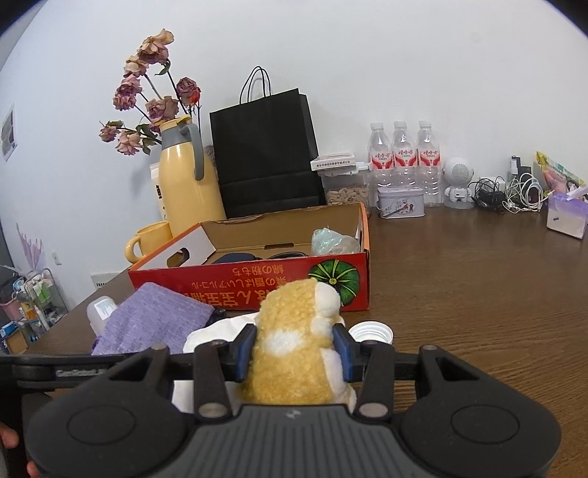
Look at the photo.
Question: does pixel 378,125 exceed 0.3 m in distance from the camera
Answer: Yes.

